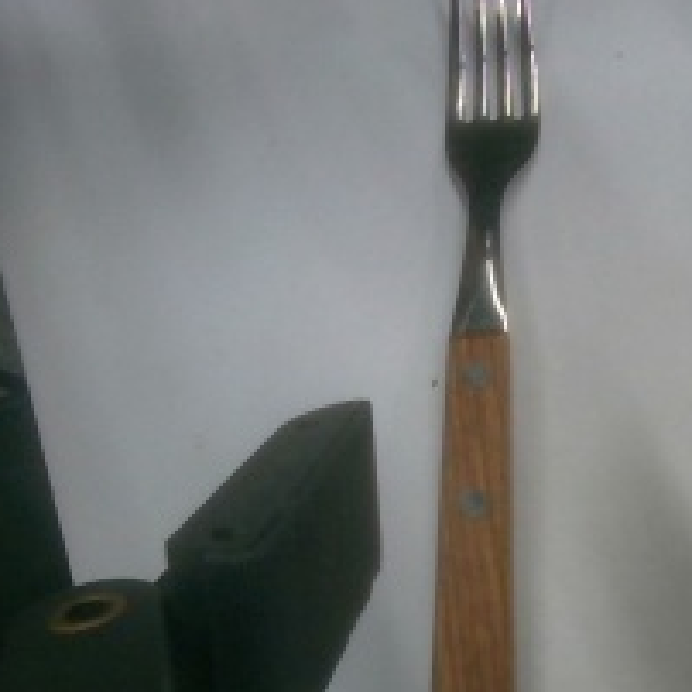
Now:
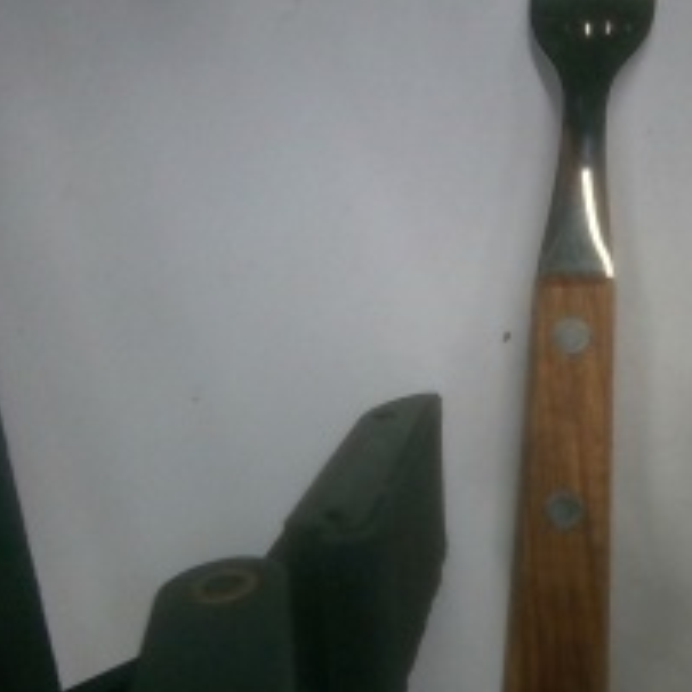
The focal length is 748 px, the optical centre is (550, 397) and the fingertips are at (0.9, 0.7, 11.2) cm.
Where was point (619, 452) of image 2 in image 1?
[522, 463]
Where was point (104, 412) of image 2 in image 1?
[126, 461]
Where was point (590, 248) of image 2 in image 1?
[490, 310]
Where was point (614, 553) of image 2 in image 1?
[518, 536]
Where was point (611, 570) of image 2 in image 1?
[515, 549]
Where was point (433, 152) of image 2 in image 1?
[373, 249]
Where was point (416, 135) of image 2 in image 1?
[360, 237]
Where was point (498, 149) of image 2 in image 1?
[422, 243]
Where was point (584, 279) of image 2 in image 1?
[484, 333]
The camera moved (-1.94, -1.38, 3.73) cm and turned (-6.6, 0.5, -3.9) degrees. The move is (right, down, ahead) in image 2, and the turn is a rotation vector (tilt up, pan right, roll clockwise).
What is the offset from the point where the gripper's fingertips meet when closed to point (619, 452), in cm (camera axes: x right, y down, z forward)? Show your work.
In image 1: (522, 463)
Lens distortion: small
With the camera's turn undone = (522, 463) rotated by (6.6, -0.5, 3.9) degrees = (514, 374)
Parallax in x = 514 - 619 = -105 px
Pixels from centre = 514 - 550 = -36 px
Depth = (focal length * move right - pixels from centre * move ahead) / parallax = (748 * (-1.94) - (-36) * 3.73) / (-105) = (-1451.12 - (-134.28)) / (-105) = -1316.84 / (-105) = 12.5 cm
Right of the camera = (x - centre x) * depth / focal length = (619 - 550) * 12.5 / 748 = 1.2 cm
Down from the camera = (y - centre y) * depth / focal length = (452 - 397) * 12.5 / 748 = 0.9 cm
From the fingertips = (right, down, depth) - fingertips = (1.2, 0.9, 12.5) - (0.9, 0.7, 11.2) = (0.3, 0.2, 1.3) cm
Would the fingertips close on that exact spot? maybe
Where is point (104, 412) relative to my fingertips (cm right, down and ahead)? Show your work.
In image 1: (126, 461)
Lens distortion: small
With the camera's turn undone = (126, 461) rotated by (6.6, -0.5, 3.9) degrees = (117, 346)
Parallax in y = 346 - 412 = -66 px
Pixels from centre = 346 - 397 = -51 px
Depth = (focal length * move down - pixels from centre * move ahead) / parallax = (748 * (-1.38) - (-51) * 3.73) / (-66) = (-1032.24 - (-190.23)) / (-66) = -842.01 / (-66) = 12.8 cm
Right of the camera = (x - centre x) * depth / focal length = (104 - 550) * 12.8 / 748 = -7.6 cm
Down from the camera = (y - centre y) * depth / focal length = (412 - 397) * 12.8 / 748 = 0.3 cm
From the fingertips = (right, down, depth) - fingertips = (-7.6, 0.3, 12.8) - (0.9, 0.7, 11.2) = (-8.5, -0.4, 1.6) cm
Would the fingertips close on that exact spot? no
